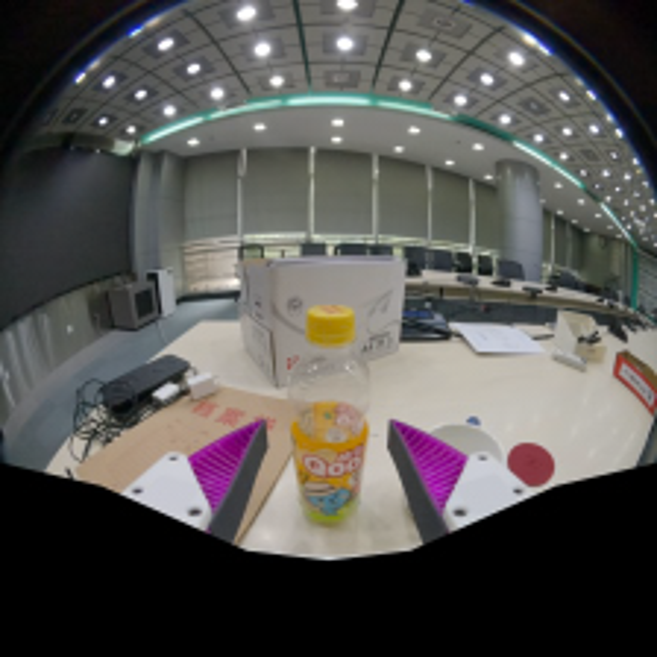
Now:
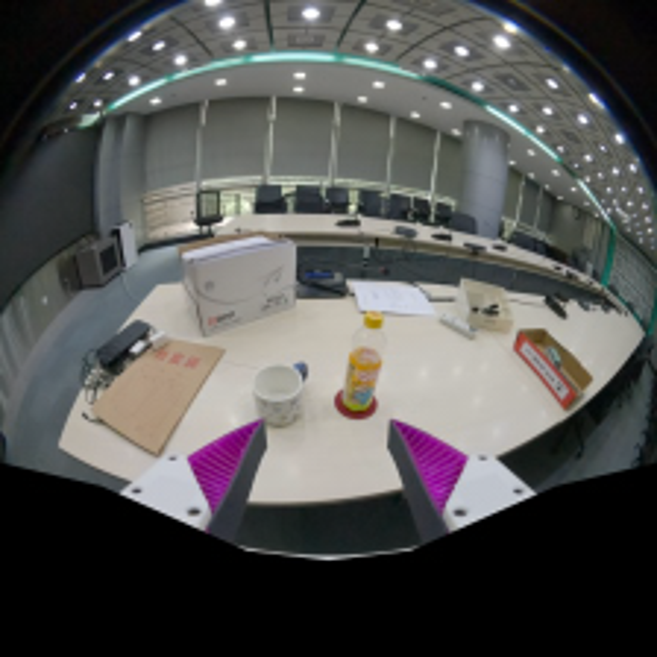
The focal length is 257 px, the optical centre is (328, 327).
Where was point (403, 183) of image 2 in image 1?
[443, 237]
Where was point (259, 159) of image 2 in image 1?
[302, 215]
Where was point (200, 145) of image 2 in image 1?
[241, 196]
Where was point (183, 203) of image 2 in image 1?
[225, 257]
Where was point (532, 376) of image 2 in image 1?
[630, 395]
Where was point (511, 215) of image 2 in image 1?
[547, 259]
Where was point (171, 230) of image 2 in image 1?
[212, 283]
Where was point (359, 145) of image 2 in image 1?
[399, 199]
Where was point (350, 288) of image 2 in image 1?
[454, 329]
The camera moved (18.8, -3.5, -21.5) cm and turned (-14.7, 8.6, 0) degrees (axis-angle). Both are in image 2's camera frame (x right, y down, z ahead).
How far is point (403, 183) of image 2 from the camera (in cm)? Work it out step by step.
Same point in image 1: (443, 237)
Lens distortion: too large to triangulate
Estimated depth: about 528.9 cm
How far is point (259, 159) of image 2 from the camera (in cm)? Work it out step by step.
Same point in image 1: (302, 215)
Lens distortion: too large to triangulate
Estimated depth: about 413.1 cm
